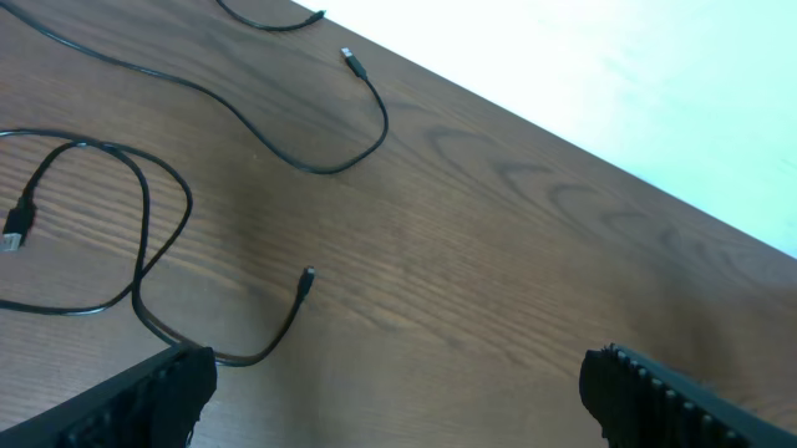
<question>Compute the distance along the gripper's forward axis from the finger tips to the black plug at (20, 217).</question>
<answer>224 millimetres</answer>
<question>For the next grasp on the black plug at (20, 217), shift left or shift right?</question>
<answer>left</answer>
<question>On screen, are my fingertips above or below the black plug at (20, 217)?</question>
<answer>below</answer>
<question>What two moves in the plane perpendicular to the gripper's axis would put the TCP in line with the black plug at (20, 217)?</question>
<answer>310 millimetres to the left and 66 millimetres down</answer>
